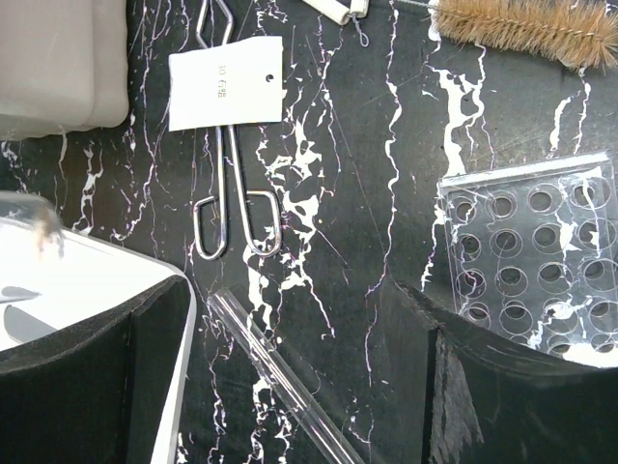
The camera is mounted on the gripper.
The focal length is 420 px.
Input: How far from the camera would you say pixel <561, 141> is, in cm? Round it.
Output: about 22 centimeters
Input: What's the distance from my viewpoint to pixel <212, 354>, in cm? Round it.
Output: about 33 centimeters
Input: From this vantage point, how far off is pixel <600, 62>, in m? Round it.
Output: about 0.21 meters
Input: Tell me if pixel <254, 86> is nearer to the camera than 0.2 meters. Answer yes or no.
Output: no
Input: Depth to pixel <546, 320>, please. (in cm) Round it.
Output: about 23 centimeters
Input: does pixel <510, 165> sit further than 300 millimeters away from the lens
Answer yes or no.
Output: no
